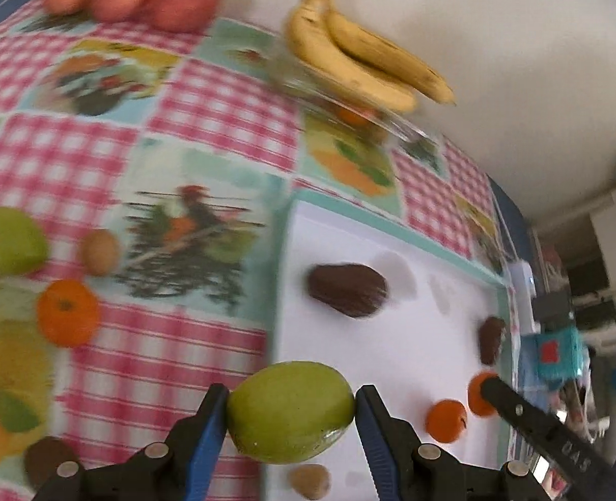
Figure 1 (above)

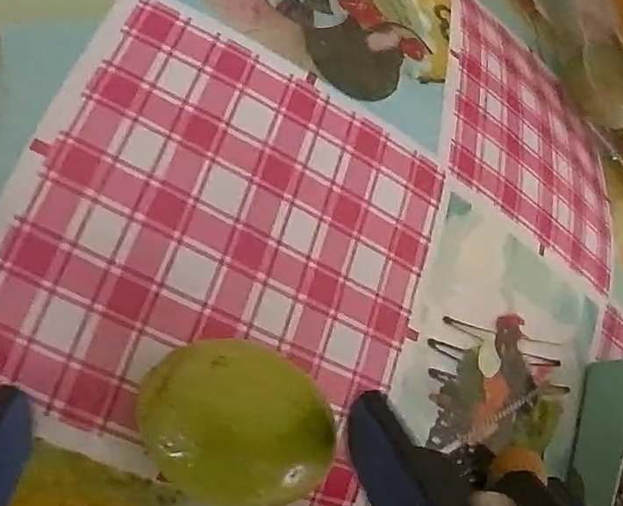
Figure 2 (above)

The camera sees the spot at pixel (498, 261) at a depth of 20.9 cm.
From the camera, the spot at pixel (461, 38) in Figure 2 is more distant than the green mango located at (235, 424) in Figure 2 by 12.8 cm.
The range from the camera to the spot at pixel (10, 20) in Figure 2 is 12.8 cm.
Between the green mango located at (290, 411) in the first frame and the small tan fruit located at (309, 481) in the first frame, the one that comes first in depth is the green mango.
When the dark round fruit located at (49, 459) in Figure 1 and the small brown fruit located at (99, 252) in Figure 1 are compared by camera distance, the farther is the small brown fruit.
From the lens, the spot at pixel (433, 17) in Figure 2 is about 22.7 cm away.
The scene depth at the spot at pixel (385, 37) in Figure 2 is 20.3 cm.
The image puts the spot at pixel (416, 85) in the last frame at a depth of 20.5 cm.
